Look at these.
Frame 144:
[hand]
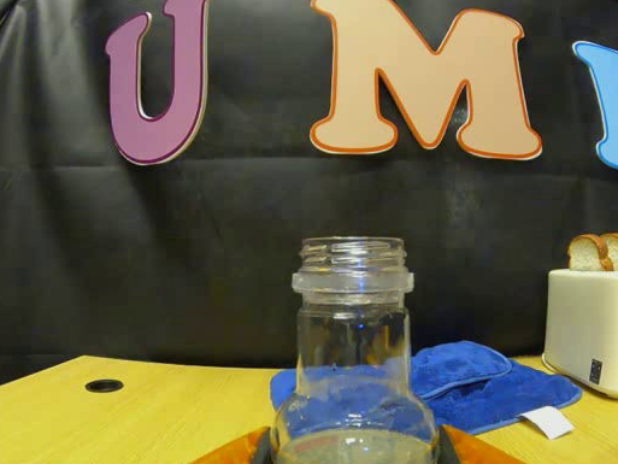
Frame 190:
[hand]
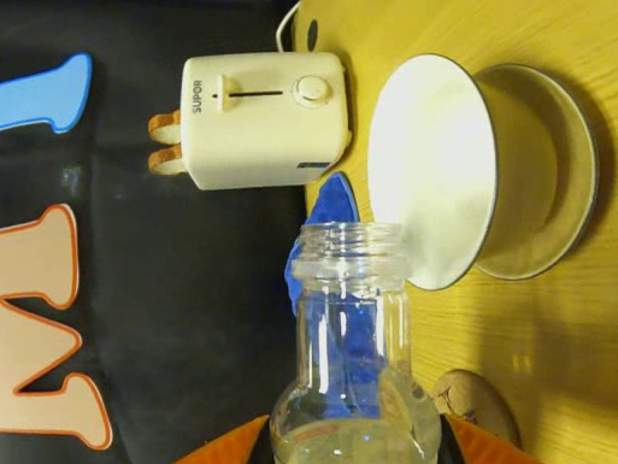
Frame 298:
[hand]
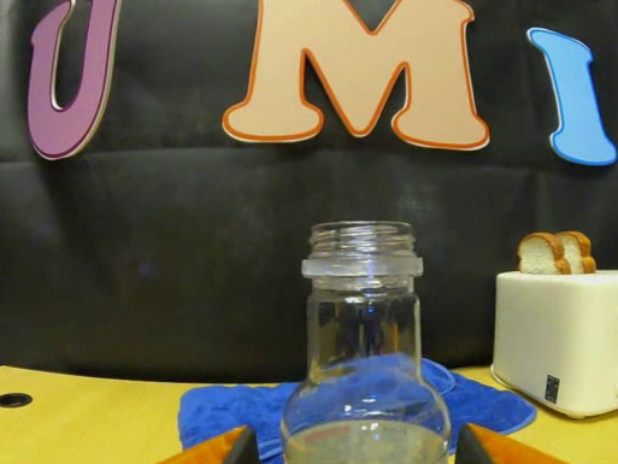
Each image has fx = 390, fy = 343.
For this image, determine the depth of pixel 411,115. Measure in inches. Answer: roughly 17 inches
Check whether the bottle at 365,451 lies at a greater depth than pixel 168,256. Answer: nope
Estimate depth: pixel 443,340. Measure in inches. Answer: roughly 18 inches
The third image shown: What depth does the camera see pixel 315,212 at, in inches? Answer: roughly 17 inches
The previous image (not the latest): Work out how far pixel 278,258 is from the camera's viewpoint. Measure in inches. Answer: roughly 20 inches
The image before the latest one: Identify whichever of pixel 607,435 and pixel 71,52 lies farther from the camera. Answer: pixel 71,52
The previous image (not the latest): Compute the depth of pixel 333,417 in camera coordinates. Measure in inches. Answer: roughly 4 inches
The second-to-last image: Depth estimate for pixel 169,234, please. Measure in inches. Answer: roughly 18 inches
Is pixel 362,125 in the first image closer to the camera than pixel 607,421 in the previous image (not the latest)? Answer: nope
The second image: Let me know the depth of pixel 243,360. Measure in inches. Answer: roughly 18 inches
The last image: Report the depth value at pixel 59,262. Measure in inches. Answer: roughly 16 inches
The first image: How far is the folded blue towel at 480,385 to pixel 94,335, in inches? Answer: roughly 22 inches
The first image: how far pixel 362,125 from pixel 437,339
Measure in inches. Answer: roughly 13 inches
